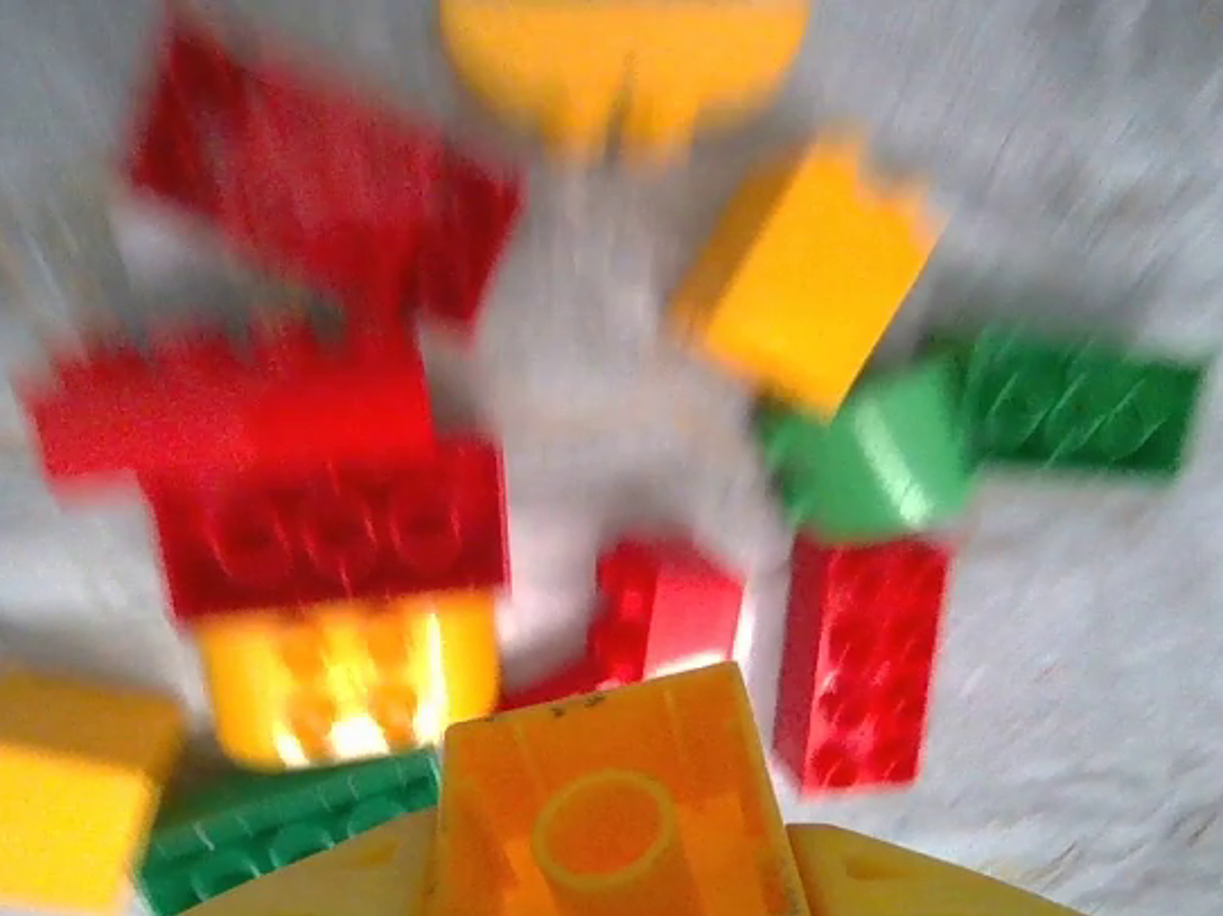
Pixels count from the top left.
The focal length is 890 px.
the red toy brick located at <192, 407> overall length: 6.3 cm
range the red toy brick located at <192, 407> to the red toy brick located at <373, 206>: 4.7 cm
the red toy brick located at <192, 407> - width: 2.4 cm
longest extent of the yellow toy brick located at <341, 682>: 5.9 cm
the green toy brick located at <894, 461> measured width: 4.3 cm
